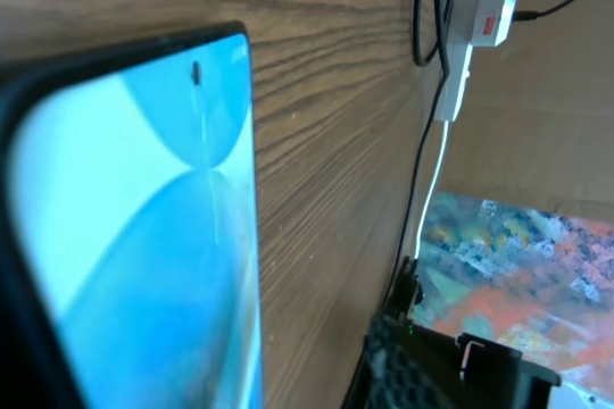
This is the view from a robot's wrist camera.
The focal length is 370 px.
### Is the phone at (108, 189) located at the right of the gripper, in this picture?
No.

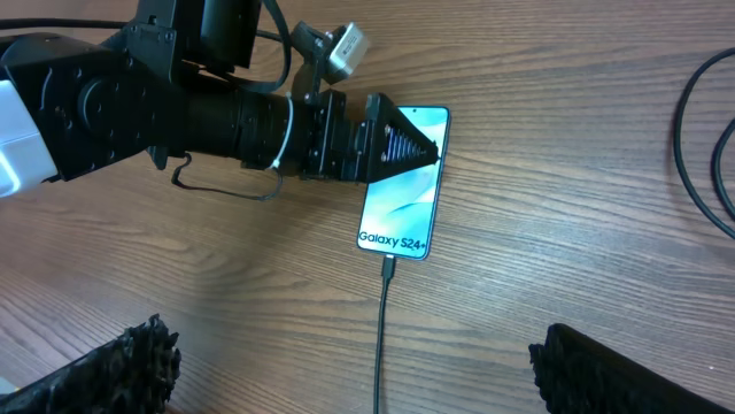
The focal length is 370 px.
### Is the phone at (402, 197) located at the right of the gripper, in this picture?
Yes.

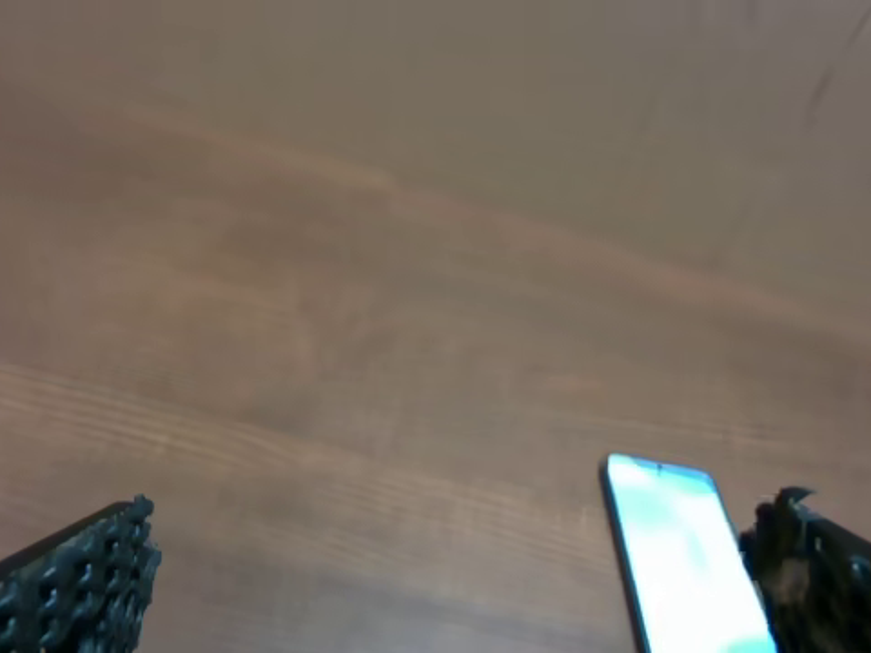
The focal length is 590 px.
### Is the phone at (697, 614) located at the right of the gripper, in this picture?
Yes.

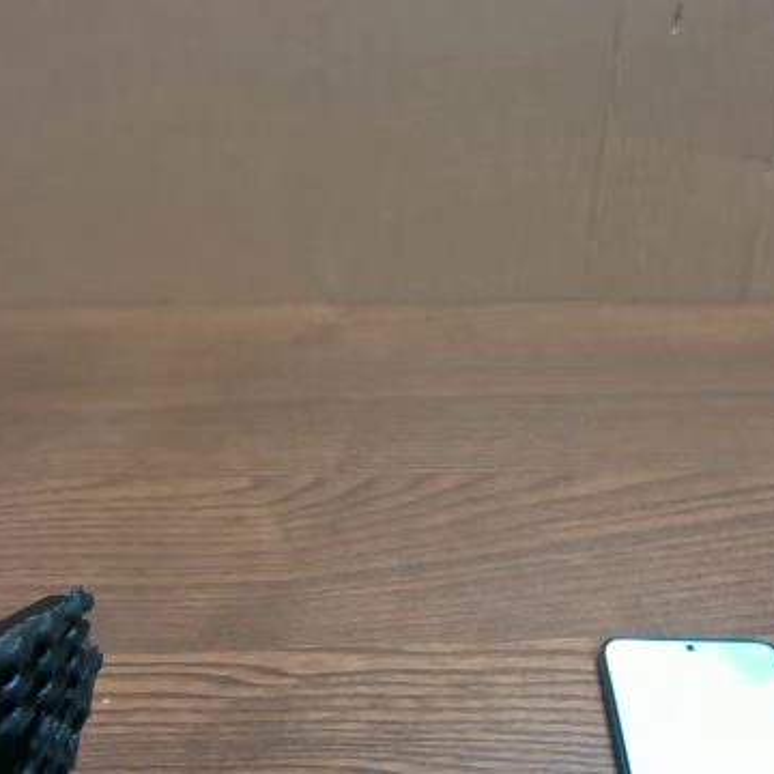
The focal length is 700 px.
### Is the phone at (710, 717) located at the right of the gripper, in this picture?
Yes.

